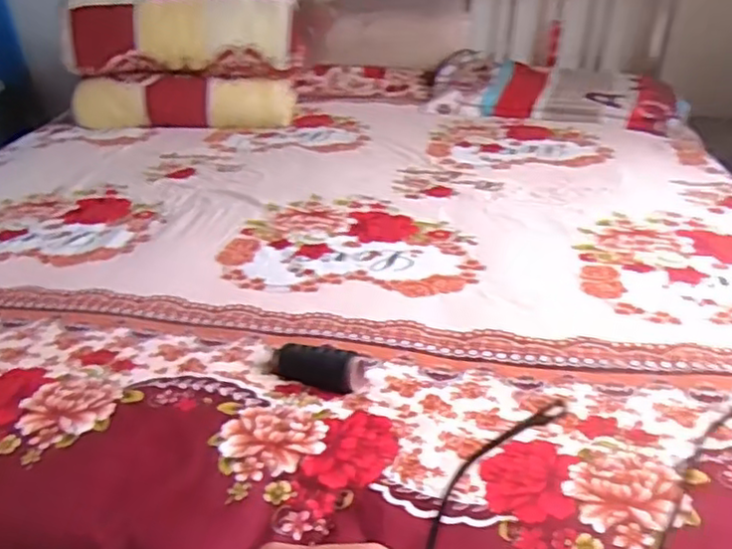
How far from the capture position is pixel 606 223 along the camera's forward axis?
1.273 m

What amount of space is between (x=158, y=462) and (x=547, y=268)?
0.704 m

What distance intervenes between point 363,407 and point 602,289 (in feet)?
1.535

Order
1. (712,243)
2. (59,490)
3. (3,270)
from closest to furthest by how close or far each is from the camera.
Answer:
(59,490) < (3,270) < (712,243)

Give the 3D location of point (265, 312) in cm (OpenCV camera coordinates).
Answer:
(-14.4, 5.7, 95.4)

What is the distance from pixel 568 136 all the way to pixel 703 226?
1.876 ft

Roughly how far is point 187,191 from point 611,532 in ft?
3.662

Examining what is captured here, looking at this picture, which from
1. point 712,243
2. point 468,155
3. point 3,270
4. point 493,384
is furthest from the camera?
point 468,155

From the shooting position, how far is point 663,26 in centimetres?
217.4

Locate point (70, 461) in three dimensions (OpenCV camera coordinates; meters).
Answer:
(-0.303, 0.191, 0.654)

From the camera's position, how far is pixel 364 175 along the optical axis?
1525mm

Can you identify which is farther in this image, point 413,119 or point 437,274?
point 413,119

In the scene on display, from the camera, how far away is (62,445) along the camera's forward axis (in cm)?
67.5

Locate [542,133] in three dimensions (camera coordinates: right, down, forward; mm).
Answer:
(440, -344, 1820)

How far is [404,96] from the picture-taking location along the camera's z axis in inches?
85.95

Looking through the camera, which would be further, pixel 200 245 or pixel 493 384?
pixel 200 245

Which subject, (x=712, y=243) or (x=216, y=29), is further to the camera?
(x=216, y=29)

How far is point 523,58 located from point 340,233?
1.307 m

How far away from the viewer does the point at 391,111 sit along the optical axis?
81.09 inches

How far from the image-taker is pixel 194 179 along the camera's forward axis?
150.4cm

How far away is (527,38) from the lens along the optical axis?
7.448 ft

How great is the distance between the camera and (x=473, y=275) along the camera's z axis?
108.5cm

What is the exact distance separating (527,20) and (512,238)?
4.132 feet
